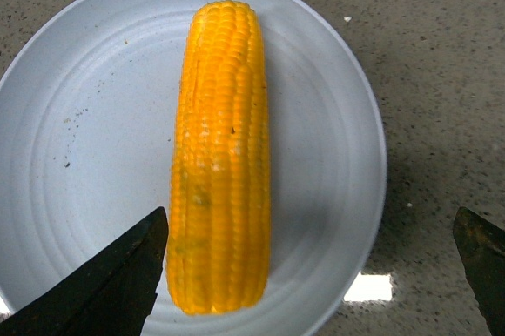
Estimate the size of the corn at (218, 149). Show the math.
Real span ≈ 14.8 cm
Edges: (218, 2), (218, 312)
Span in pixels = 312 - 2 = 310 px
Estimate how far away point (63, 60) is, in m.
0.208
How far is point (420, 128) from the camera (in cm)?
20.4
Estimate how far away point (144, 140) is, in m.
0.208
